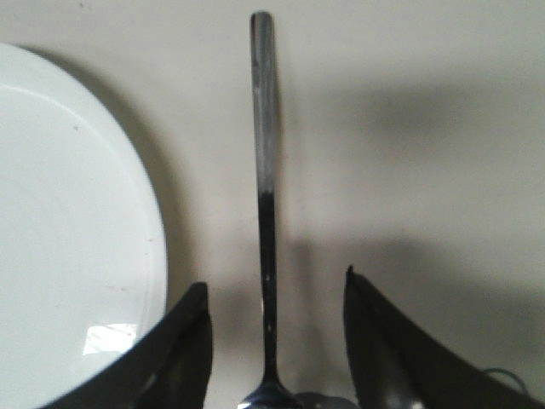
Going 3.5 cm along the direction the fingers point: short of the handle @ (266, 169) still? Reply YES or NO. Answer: YES
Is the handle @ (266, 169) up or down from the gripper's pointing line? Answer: up
